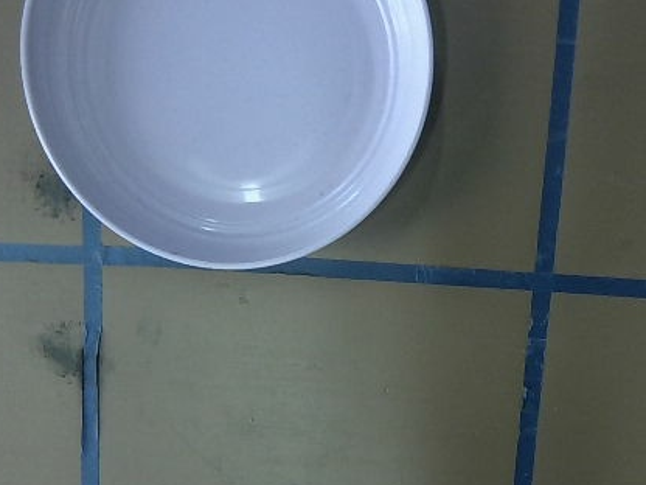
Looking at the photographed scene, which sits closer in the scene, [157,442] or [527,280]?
[527,280]

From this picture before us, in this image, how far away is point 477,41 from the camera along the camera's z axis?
36.4cm

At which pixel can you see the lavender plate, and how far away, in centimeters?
(229, 84), 37.9 centimeters

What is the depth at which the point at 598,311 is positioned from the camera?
0.37 meters

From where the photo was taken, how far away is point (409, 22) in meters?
0.35

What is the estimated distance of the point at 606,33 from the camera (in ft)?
1.17

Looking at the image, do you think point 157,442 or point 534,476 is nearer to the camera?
point 534,476

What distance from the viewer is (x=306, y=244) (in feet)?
1.19

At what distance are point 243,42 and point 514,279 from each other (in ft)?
0.61

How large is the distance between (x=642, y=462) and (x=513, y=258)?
133 mm

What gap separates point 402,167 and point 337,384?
0.12m

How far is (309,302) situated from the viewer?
386 mm

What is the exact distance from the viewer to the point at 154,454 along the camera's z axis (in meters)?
0.41

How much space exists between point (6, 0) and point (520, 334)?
0.32 meters

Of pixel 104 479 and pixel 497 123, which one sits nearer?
pixel 497 123

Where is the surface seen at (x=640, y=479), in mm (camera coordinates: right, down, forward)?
(173, 129, 371)

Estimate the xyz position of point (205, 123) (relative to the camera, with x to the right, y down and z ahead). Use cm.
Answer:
(-6.0, -6.1, 38.2)

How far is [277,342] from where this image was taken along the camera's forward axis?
39.0 centimetres
